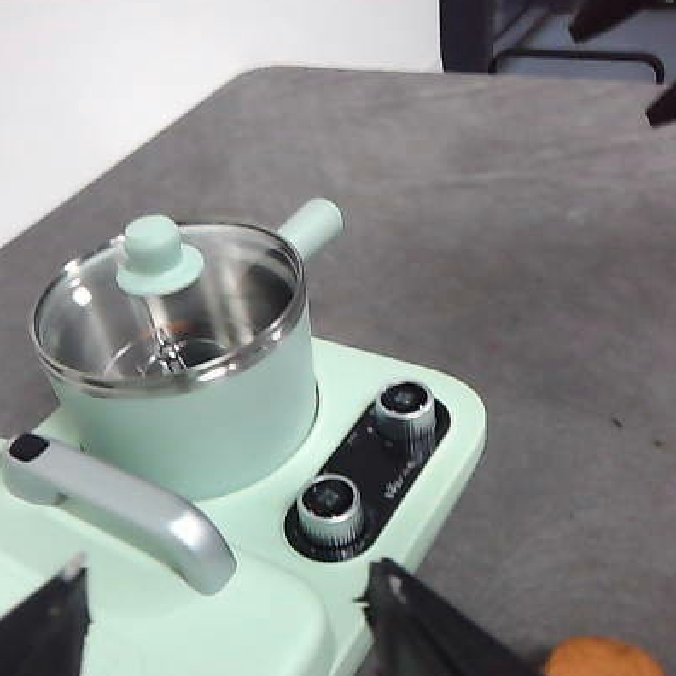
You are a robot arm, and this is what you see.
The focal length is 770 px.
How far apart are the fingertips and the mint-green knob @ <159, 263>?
The mint-green knob @ <159, 263> is 310 mm away.
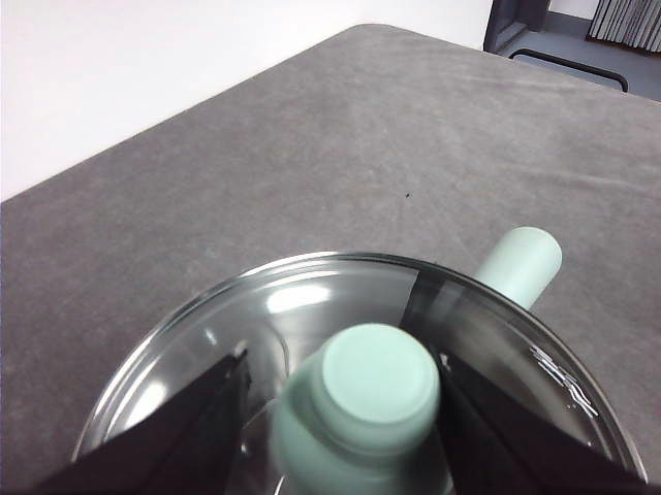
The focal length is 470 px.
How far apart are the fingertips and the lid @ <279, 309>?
The lid @ <279, 309> is 64 mm away.
